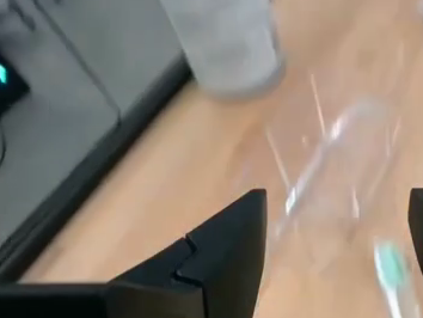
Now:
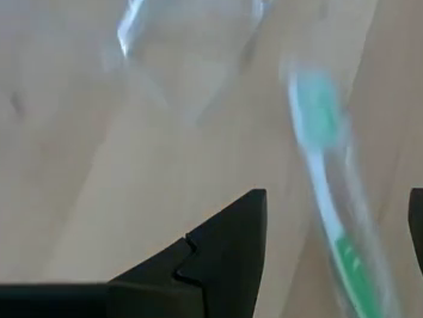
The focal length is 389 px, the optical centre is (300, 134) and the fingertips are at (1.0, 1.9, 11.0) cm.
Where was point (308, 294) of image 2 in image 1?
out of view
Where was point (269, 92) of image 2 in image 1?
[362, 257]
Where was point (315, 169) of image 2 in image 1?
[391, 300]
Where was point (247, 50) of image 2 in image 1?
[349, 236]
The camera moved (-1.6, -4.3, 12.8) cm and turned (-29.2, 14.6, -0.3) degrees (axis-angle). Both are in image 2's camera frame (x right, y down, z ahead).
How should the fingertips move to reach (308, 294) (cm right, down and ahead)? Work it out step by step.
Match in image 1: out of view, so can't triangulate
Depth by eye ≈ 14.7 cm
Right of the camera = (x − centre x) × depth ÷ focal length = (308 − 300) × 14.7 ÷ 389 = 0.3 cm
Down from the camera = (y − centre y) × depth ÷ focal length = (294 − 134) × 14.7 ÷ 389 = 6.0 cm
From the fingertips = (right, down, depth) − fingertips = (0.3, 6.0, 14.7) − (1.0, 1.9, 11.0) = (-0.7, 4.1, 3.7) cm
If I closed now, would that point be between the fingertips? no
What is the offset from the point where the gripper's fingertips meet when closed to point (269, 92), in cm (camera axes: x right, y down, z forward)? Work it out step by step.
Match in image 1: (362, 257)
Lens distortion: small
With the camera's turn undone = (362, 257) rotated by (29.2, -14.6, 0.3) degrees = (260, 53)
Shift in y = 53 − 92 = -39 px
Pixels from centre = 53 − 134 = -81 px
Depth = (focal length × move down − pixels from centre × move ahead) ÷ shift = (389 × (-4.3) − (-81) × 12.8) ÷ (-39) = (-1672.7 − (-1036.8)) ÷ (-39) = -635.9 ÷ (-39) = 16.3 cm
Right of the camera = (x − centre x) × depth ÷ focal length = (269 − 300) × 16.3 ÷ 389 = -1.3 cm
Down from the camera = (y − centre y) × depth ÷ focal length = (92 − 134) × 16.3 ÷ 389 = -1.8 cm
From the fingertips = (right, down, depth) − fingertips = (-1.3, -1.8, 16.3) − (1.0, 1.9, 11.0) = (-2.3, -3.7, 5.3) cm
If I closed now, would that point be between the fingertips? no
